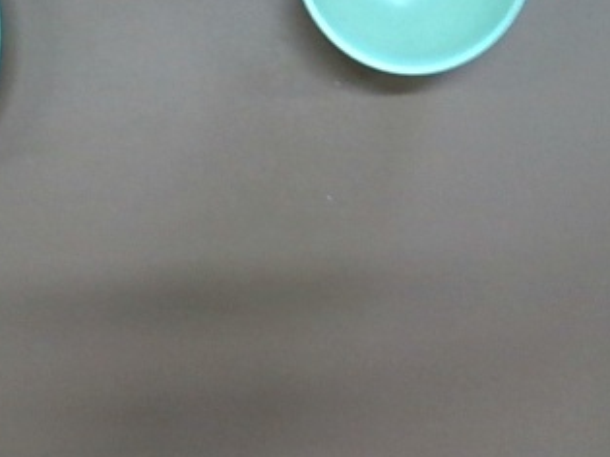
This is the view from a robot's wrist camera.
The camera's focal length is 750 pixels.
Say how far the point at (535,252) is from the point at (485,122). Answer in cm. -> 9.3 cm.
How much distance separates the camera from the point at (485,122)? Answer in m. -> 0.500 m.
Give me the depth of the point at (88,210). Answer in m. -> 0.480 m.
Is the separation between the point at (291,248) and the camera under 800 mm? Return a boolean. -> True
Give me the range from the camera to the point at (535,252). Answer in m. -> 0.511 m.
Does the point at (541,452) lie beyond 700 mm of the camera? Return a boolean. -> False
